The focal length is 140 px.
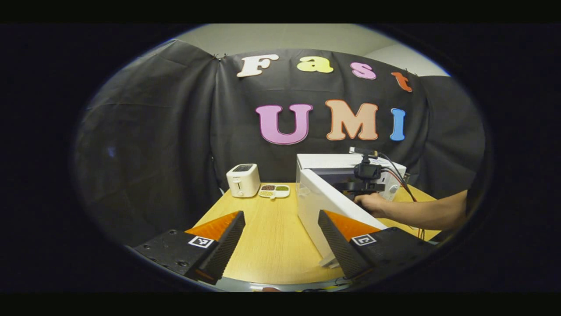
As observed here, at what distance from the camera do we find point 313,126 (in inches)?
29.87

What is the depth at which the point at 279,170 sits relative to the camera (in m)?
0.855

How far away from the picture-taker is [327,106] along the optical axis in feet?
2.375

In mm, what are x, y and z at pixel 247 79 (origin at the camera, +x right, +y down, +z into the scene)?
(-202, -560, 702)

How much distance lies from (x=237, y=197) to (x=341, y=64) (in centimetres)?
113.7

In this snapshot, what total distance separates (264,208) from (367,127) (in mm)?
801

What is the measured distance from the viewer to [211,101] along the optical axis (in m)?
0.743

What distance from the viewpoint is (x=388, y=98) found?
2.227 ft

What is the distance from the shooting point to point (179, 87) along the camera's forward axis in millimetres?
500

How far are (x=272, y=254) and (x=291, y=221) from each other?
194mm

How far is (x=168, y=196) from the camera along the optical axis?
536mm

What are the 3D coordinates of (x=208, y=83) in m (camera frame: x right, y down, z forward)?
(-0.457, -0.557, 0.669)

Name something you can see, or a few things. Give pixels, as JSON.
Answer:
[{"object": "door", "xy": [326, 204]}, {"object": "open microwave", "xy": [346, 162]}]

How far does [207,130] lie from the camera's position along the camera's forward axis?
78.1 centimetres

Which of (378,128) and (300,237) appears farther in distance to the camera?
(378,128)

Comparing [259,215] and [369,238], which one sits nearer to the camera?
[369,238]

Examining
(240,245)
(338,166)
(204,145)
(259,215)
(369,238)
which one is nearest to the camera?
(369,238)

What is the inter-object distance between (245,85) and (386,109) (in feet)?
3.151
